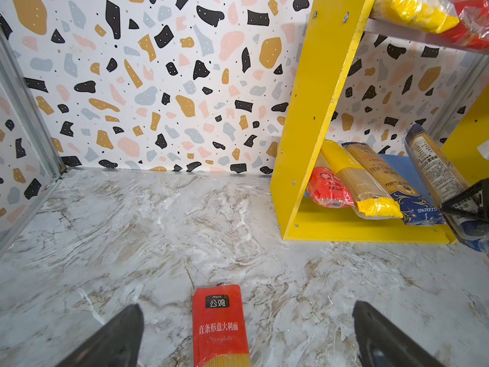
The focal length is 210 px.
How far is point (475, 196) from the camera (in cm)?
36.4
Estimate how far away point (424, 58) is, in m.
0.596
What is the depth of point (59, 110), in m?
0.529
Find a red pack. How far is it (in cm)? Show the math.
Location: (221, 348)
Edge pixels: (193, 331), (245, 330)
Span in pixels = √((245 - 193)² + (331 - 330)²) = 52 px
Physical span ≈ 8.2 cm
Depth = focal length · physical span / span in pixels = 210 · 8.2 / 52 = 33.1 cm
